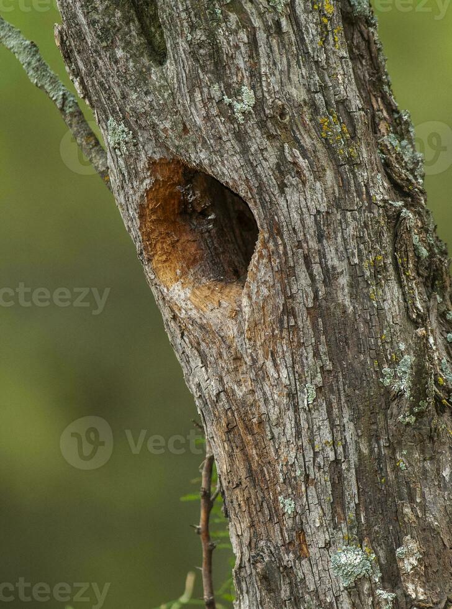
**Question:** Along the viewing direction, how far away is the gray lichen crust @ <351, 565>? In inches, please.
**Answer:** Looks like 18.8 inches.

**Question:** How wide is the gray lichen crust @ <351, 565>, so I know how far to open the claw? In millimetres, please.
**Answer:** That'd be about 20 millimetres.

